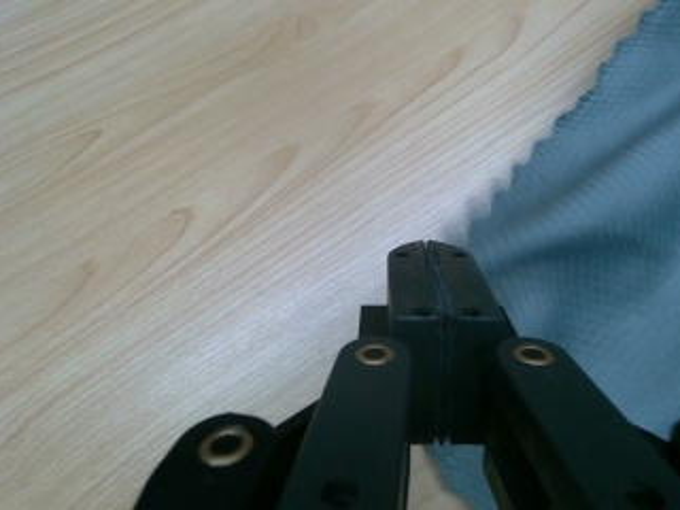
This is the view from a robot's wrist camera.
[INFO] depth at the spot at pixel (x=56, y=54): 24.0 centimeters
[INFO] the spot at pixel (x=615, y=192) depth value: 14.6 centimeters
[INFO] the spot at pixel (x=249, y=192) depth value: 18.9 centimeters
